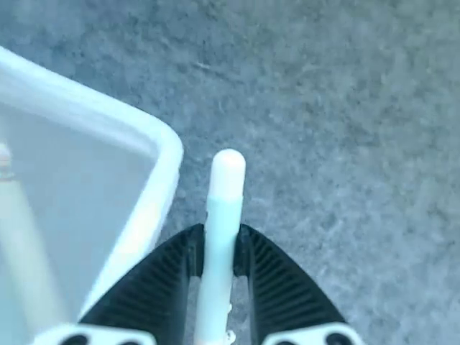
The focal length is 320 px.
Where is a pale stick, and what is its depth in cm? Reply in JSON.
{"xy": [18, 223], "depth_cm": 17.3}
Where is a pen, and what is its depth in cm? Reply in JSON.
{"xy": [224, 187], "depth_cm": 11.9}
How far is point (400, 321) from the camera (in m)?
0.173
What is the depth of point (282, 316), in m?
0.083
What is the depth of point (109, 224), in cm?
17.5
